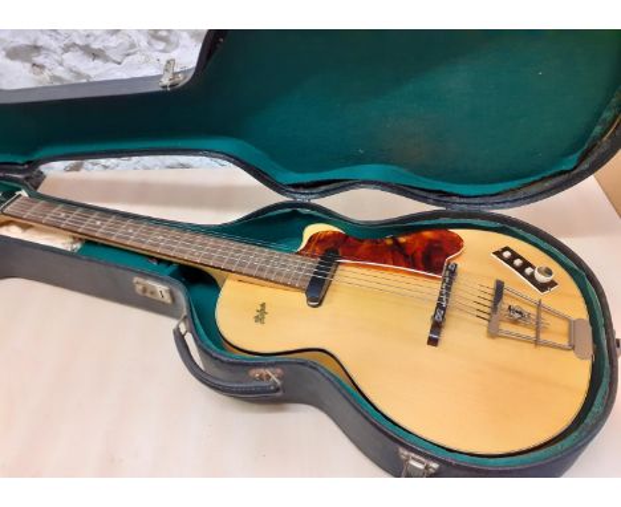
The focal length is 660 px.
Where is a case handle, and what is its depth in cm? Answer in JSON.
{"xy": [218, 382], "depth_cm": 69.0}
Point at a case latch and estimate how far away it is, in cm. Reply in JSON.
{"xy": [153, 289], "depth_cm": 78.9}
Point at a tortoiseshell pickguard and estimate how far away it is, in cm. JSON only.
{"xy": [390, 248], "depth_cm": 78.8}
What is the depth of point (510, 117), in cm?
75.7
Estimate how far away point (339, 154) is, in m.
0.82
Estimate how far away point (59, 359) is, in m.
0.81
